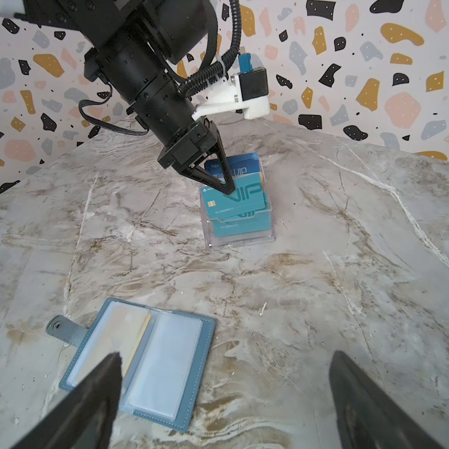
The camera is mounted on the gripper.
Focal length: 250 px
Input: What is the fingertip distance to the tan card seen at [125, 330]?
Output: 25.6 centimetres
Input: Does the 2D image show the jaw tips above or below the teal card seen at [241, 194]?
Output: Below
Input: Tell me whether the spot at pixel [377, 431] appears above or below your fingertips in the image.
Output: Below
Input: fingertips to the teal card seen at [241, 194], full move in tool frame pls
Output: Right by 2.7 centimetres, down by 4.3 centimetres and forward by 28.1 centimetres
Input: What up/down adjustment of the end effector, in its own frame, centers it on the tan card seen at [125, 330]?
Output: Down by 16.2 centimetres
